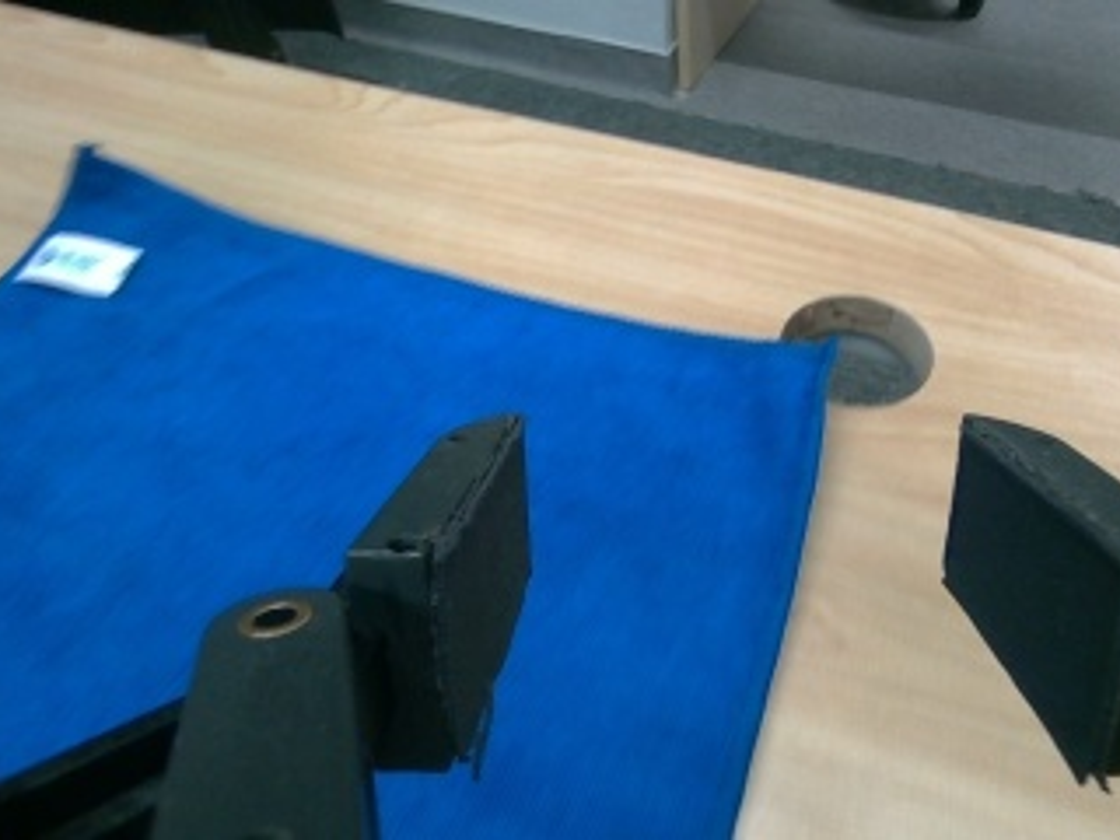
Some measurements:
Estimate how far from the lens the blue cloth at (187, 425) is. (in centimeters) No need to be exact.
Roughly 23 cm.

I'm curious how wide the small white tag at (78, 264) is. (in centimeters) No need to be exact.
Roughly 3 cm.

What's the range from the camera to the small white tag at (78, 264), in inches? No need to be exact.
Roughly 11 in.

